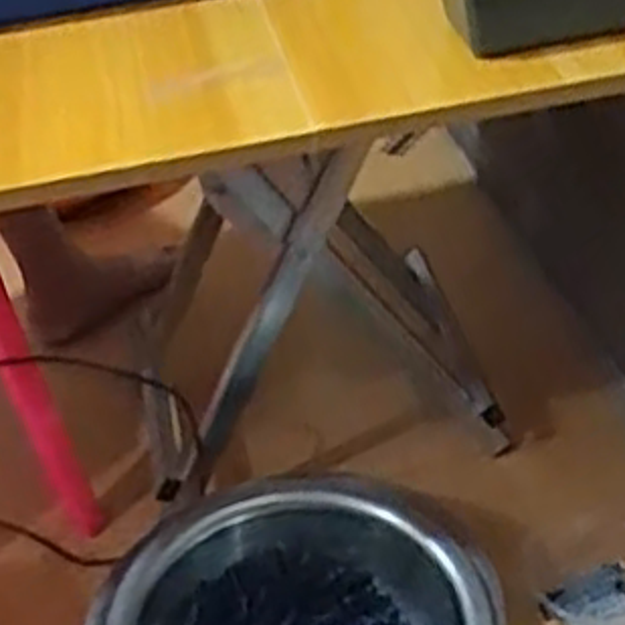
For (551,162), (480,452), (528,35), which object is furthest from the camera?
(551,162)

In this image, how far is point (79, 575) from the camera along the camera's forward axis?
1.264 meters

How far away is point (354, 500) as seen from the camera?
1074mm

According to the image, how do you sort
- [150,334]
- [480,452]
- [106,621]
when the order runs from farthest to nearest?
1. [150,334]
2. [480,452]
3. [106,621]

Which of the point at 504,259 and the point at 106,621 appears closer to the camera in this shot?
the point at 106,621

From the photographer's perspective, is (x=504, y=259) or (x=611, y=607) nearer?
(x=611, y=607)

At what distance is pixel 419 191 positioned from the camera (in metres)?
1.742

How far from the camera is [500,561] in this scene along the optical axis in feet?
3.605

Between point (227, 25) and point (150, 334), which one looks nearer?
point (227, 25)

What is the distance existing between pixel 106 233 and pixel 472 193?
1.650 ft

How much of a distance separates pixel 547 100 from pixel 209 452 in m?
0.541

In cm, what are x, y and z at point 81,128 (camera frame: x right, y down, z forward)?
(-19.1, -15.3, 104.1)

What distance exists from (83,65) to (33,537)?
1.688 ft

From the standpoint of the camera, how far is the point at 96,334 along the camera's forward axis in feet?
4.886

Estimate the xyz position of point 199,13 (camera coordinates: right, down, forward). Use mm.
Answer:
(-91, -242, 1013)

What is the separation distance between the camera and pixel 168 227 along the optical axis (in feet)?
5.379

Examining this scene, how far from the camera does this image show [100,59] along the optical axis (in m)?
0.993

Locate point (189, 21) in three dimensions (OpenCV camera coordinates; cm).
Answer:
(-10.0, -23.8, 102.2)

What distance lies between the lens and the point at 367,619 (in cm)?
104.0

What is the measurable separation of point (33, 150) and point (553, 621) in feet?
1.994

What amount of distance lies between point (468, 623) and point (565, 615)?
13.3 centimetres

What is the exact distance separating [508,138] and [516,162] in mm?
51

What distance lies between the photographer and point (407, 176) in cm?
172.7
